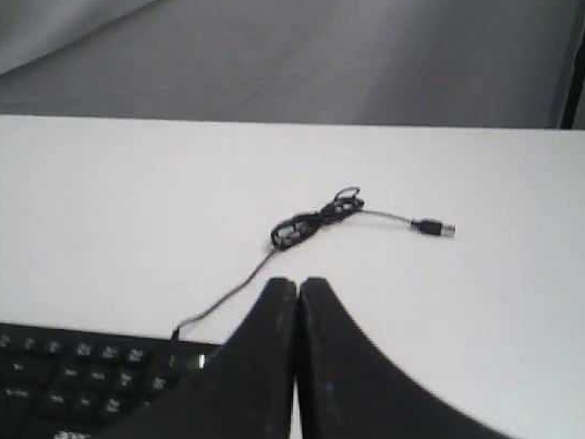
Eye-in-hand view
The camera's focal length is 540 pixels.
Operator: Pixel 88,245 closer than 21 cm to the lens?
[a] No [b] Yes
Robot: a
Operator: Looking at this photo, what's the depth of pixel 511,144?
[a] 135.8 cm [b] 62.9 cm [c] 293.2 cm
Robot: b
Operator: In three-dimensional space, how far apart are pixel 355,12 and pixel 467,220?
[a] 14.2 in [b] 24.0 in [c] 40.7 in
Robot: b
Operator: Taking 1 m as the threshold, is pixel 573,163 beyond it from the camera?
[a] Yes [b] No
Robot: b
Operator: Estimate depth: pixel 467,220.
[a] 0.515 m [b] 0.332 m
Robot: a
